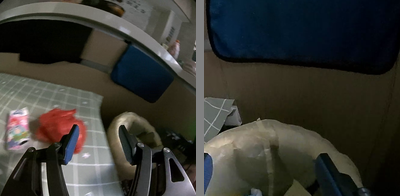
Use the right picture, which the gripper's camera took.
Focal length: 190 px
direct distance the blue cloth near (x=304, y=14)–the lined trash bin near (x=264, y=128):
8 inches
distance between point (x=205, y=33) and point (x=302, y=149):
11 inches
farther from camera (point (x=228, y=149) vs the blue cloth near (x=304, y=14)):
the blue cloth near (x=304, y=14)
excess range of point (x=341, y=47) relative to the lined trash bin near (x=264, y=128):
3 inches
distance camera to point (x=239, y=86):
15 inches
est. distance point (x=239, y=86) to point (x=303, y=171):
9 inches
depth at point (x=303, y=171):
10 inches
